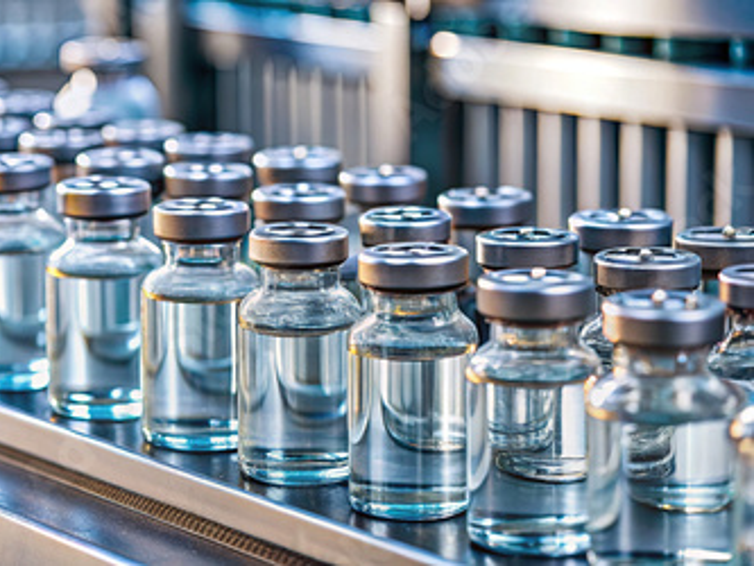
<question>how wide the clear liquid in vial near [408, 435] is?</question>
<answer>0.020 m</answer>
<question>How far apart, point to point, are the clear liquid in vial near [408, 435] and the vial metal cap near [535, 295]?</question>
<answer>0.041 m</answer>
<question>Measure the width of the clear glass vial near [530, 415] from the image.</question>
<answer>0.020 m</answer>
